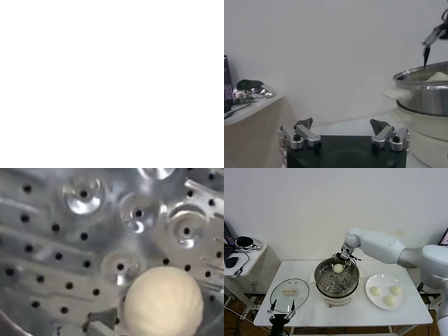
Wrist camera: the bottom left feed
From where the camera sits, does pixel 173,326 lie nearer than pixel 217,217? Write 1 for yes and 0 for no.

1

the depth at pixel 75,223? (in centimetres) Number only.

26.0

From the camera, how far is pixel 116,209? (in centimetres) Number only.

26.2

